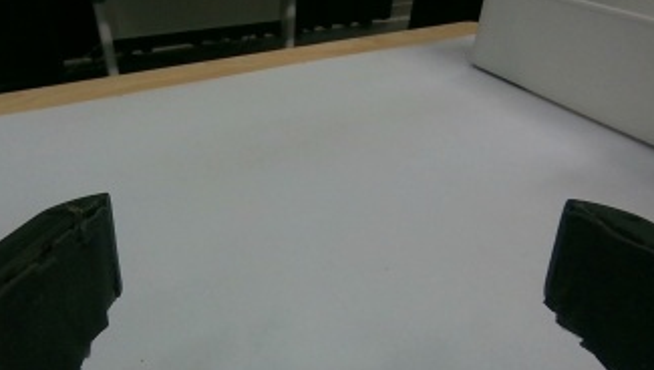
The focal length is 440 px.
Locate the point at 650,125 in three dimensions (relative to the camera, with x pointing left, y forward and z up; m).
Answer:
(-0.270, 0.388, 0.049)

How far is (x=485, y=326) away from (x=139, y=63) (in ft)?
6.754

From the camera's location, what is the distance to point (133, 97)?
0.390 metres

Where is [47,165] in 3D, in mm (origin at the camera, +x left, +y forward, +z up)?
(198, 293, 14)

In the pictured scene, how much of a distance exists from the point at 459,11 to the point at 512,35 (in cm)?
98.4

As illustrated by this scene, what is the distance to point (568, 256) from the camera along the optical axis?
0.283ft

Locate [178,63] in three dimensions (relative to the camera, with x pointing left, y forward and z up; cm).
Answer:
(70.2, 202.1, 57.3)

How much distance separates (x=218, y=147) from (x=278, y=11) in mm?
1686

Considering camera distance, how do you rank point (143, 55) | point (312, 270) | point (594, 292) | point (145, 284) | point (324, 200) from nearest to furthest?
1. point (594, 292)
2. point (145, 284)
3. point (312, 270)
4. point (324, 200)
5. point (143, 55)

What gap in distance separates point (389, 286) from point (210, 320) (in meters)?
0.096

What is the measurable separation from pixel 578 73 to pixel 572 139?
0.072 m

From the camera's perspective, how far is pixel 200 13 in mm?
1687

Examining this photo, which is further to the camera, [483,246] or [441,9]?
[441,9]

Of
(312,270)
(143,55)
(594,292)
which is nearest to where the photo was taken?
(594,292)

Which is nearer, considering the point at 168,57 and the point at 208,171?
the point at 208,171

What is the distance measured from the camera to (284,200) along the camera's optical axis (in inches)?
11.38

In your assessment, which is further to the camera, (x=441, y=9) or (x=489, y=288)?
(x=441, y=9)

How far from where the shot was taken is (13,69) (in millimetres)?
1534

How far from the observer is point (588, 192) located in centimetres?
33.1

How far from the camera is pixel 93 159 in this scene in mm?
305

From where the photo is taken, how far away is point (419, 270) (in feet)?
0.819

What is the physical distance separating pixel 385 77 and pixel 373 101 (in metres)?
0.065

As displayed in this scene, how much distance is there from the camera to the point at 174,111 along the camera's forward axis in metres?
0.375
